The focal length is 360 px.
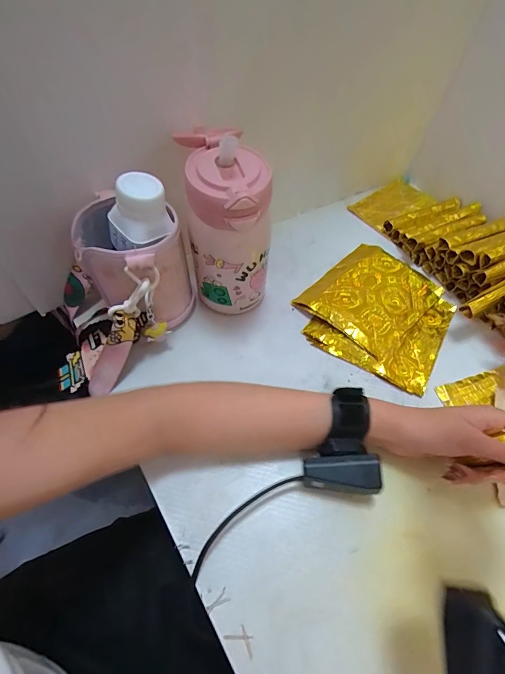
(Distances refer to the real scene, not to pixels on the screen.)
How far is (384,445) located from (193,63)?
332mm

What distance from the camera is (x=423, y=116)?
49.8 centimetres

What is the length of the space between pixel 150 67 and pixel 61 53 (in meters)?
0.052

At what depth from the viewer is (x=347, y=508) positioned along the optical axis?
32.6 cm

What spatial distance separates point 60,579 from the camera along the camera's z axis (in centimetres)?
41.5

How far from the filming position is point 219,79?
0.289m

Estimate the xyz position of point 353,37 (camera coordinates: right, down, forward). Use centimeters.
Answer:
(9.4, -27.5, 34.4)

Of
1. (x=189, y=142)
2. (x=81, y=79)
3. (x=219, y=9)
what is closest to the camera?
(x=219, y=9)

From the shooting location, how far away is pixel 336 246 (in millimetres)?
519

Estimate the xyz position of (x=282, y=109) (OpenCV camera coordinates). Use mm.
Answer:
(32, -228, 379)

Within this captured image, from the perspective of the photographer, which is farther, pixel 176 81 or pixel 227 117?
pixel 227 117

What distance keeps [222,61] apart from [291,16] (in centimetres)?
6.0

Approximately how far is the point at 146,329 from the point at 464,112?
1.828 ft

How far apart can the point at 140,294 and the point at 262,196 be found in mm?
142

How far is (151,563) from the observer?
414 millimetres

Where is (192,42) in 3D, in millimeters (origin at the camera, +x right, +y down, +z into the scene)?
(-34, -170, 224)

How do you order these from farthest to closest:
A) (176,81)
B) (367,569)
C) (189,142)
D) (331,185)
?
(331,185), (189,142), (367,569), (176,81)

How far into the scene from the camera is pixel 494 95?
51.6cm

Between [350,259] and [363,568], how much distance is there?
1.203ft

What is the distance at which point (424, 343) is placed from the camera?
42.4 cm

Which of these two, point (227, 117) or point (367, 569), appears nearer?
point (367, 569)

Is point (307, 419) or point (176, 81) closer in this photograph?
point (176, 81)

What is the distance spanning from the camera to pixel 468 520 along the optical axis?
0.308 metres
